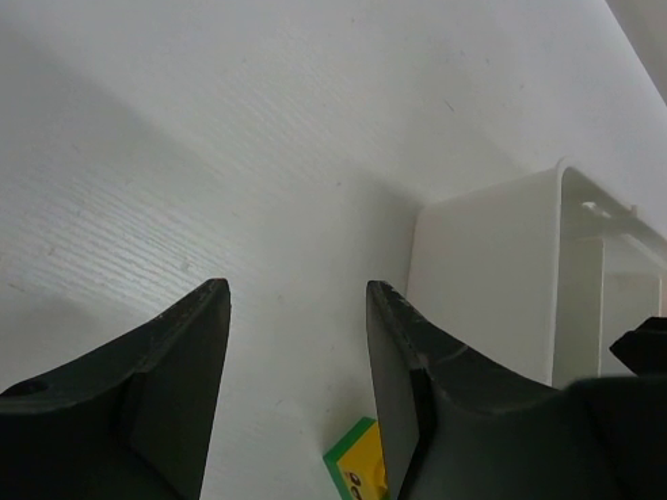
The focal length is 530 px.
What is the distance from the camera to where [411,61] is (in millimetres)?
316

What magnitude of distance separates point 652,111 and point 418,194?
17.13 inches

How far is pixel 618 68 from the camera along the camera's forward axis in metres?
0.535

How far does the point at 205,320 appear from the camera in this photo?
118mm

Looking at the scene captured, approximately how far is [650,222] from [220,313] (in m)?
0.285

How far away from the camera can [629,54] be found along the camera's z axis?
0.559 metres

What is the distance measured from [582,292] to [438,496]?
284 millimetres

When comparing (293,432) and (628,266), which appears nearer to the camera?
(293,432)

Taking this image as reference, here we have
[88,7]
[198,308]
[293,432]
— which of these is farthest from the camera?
[293,432]

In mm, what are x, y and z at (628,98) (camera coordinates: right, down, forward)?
(305, -157, 543)

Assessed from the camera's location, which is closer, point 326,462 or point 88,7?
point 88,7

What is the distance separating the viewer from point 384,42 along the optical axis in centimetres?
30.1

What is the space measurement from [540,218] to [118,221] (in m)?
0.180

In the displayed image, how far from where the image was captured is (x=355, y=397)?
26.5 centimetres

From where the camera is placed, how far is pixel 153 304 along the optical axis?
0.202 m

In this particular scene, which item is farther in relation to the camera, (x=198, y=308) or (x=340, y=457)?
(x=340, y=457)

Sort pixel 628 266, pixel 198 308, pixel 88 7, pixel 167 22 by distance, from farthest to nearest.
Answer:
pixel 628 266, pixel 167 22, pixel 88 7, pixel 198 308

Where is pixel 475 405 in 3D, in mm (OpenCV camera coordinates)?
(17, 18, 63)

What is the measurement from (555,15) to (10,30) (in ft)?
1.401

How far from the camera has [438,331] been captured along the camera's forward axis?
0.106 m

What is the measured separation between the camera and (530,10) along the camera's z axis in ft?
1.381

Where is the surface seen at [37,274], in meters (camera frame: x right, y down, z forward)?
(-0.100, 0.008, 0.177)

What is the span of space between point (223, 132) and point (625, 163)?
0.446 metres
